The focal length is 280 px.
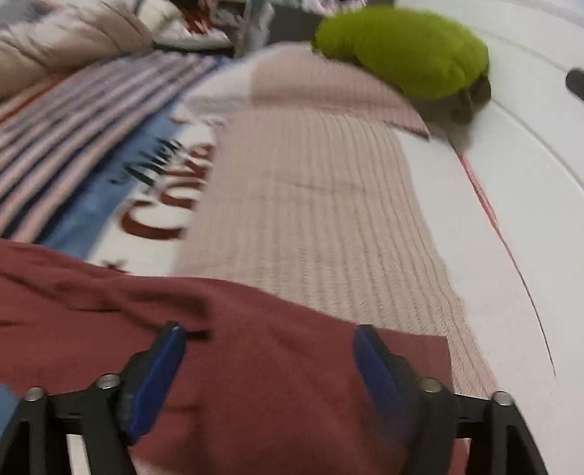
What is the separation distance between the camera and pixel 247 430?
117 mm

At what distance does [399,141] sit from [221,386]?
1.246 feet

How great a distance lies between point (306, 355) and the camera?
15.6 cm

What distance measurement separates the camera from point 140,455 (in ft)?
0.337

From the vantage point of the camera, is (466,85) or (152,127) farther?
(152,127)

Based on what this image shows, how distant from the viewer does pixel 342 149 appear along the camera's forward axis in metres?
0.333

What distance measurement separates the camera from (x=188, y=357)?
155 mm

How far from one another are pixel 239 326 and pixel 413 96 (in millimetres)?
449

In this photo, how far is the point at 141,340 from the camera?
0.179m

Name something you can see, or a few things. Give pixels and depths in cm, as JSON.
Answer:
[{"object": "pink ribbed cover", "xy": [318, 198], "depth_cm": 27.4}, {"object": "pants", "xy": [273, 398], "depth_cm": 13.1}]

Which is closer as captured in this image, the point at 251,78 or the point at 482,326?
the point at 482,326

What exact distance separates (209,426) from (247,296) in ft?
0.301

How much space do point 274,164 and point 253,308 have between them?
17.5cm

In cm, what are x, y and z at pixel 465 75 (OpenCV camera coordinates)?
(29.4, -27.0, 34.0)

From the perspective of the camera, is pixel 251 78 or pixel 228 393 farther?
pixel 251 78

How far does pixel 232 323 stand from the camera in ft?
0.558

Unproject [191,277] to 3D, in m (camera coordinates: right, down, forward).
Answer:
(-0.078, 0.031, 0.206)

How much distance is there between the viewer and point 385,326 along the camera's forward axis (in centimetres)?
19.4
